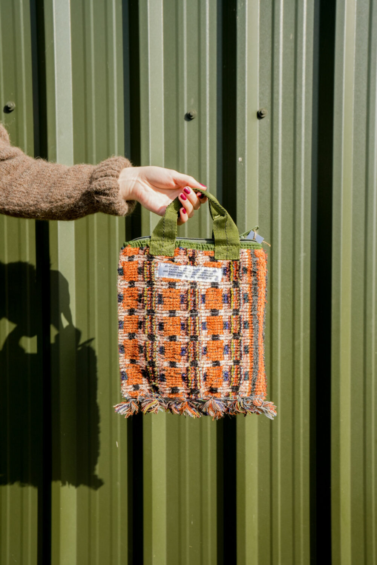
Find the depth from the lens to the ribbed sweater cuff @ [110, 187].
604 mm
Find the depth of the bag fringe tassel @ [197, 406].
651 mm
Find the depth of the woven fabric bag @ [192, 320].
640 mm
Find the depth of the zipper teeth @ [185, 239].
653 mm
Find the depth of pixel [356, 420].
903 mm
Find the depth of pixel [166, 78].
867 mm
